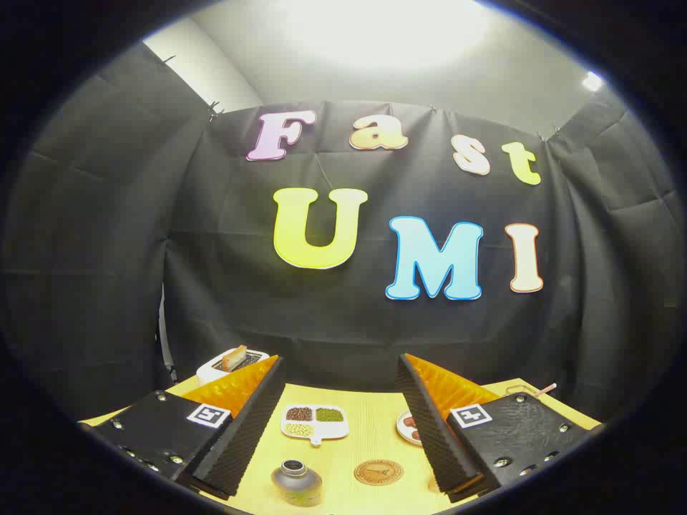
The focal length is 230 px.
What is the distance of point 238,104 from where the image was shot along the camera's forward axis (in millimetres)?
958

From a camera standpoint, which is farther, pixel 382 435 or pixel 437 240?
pixel 437 240

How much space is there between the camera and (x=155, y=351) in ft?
2.187

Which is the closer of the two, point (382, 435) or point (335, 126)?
point (382, 435)

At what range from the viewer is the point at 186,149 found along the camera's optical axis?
0.763 meters

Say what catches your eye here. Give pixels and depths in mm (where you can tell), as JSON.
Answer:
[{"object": "white toaster", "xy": [211, 370], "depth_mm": 385}, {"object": "round brown coaster", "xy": [378, 471]}, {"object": "bottle", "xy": [296, 482]}, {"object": "white divided dish", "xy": [313, 422], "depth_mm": 380}, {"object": "plate", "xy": [407, 430], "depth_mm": 362}, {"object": "pale wooden table", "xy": [373, 422], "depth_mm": 405}]

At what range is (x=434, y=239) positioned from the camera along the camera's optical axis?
2.340 ft

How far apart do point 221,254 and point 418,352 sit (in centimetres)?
75.9

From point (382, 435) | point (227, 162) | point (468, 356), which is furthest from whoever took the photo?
point (227, 162)

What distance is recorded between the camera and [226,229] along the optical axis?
2.466 ft

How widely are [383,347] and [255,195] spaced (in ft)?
2.392

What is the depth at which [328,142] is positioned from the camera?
79.9cm

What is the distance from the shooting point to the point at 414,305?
685 mm

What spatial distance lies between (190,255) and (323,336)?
1.937ft

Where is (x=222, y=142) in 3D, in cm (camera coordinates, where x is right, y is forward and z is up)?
(-53.1, 82.2, 59.0)

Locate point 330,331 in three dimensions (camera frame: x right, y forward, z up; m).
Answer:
(-0.041, 0.688, -0.260)

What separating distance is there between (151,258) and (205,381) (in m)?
0.631

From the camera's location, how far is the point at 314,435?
332mm
